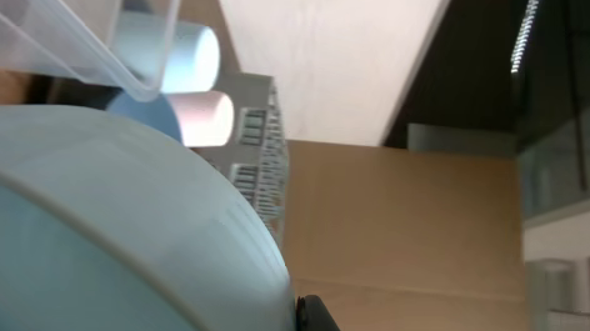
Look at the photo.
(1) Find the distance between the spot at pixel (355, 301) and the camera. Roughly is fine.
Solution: about 44 inches
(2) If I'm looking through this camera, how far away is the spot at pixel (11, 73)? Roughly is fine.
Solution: about 10 inches
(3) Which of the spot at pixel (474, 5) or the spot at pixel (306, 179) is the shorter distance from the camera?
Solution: the spot at pixel (474, 5)
